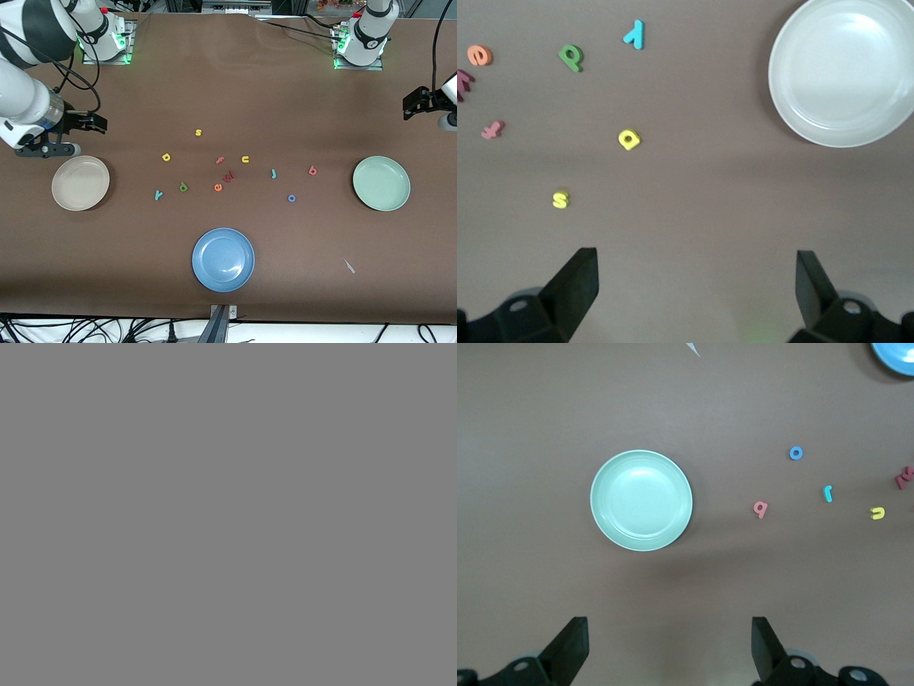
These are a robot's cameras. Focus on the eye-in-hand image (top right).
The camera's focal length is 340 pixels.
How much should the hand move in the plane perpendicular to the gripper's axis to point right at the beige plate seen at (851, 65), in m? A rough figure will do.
Right: 0.18 metres, up: 0.12 metres.
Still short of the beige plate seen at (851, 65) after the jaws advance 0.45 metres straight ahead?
No.
